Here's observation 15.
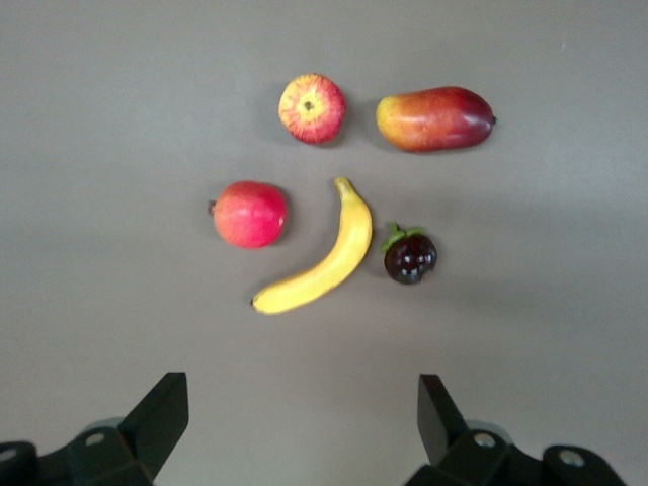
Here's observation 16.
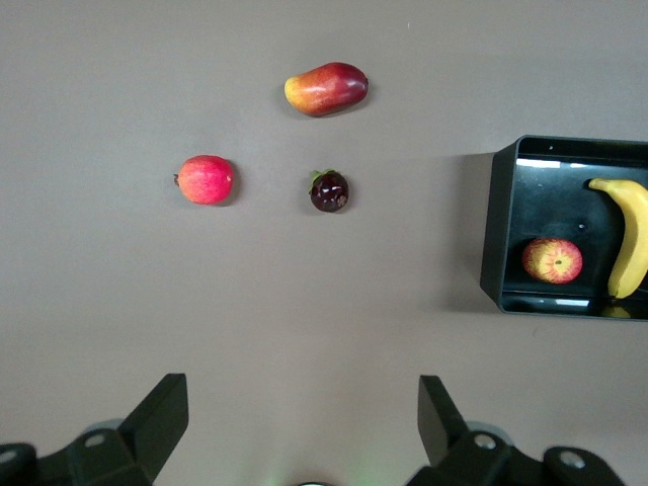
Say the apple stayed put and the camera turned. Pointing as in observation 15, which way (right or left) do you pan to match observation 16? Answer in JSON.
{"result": "left"}
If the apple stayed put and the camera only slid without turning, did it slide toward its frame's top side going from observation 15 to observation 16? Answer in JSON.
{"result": "yes"}
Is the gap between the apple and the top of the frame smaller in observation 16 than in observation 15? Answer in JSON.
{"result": "no"}
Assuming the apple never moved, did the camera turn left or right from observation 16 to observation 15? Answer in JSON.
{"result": "right"}
